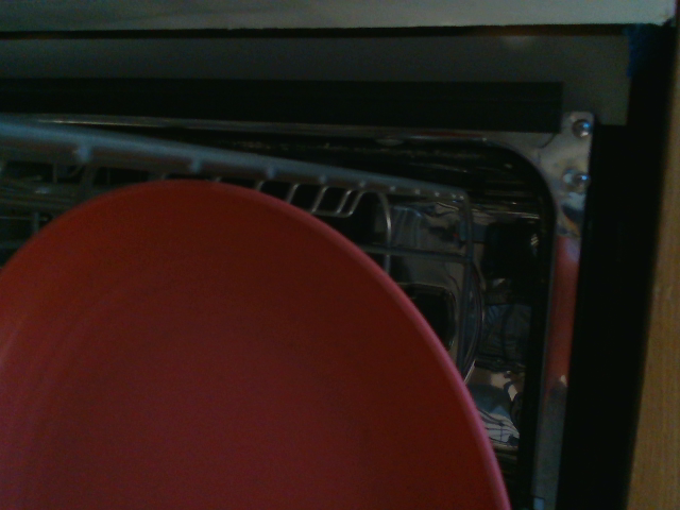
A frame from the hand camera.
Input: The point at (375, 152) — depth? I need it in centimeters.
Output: 38.2 cm
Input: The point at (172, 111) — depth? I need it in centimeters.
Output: 40.7 cm
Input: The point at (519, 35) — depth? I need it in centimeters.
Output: 32.6 cm
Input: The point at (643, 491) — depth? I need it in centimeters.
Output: 30.2 cm
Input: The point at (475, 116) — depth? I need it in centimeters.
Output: 33.3 cm
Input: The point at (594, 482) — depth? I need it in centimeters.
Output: 32.9 cm
